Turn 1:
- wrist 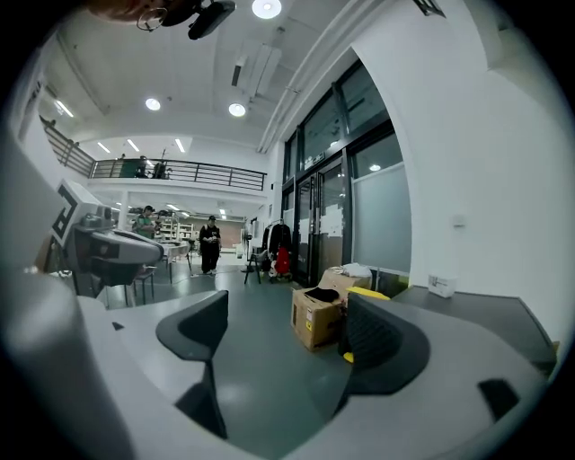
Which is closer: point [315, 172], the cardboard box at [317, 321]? The cardboard box at [317, 321]
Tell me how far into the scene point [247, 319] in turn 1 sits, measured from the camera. 1.49 m
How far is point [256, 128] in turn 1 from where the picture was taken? 4.70 m
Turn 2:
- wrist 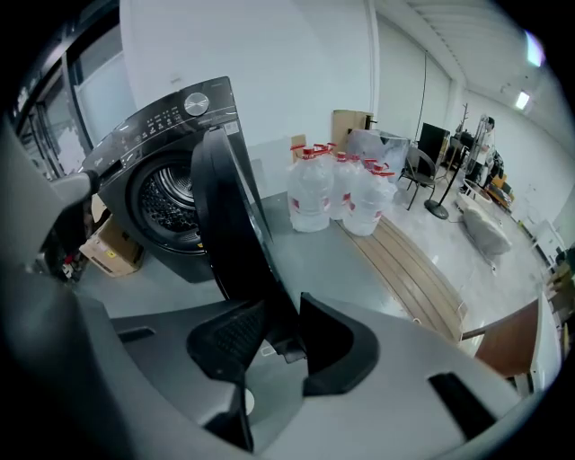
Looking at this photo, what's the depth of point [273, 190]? 1.30 m
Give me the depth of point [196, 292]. 0.73 m
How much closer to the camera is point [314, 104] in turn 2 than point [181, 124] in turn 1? 2.61 m
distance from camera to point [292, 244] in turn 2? 0.88 m
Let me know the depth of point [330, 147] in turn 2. 1.06 m
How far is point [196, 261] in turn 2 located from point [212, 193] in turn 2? 0.71 m
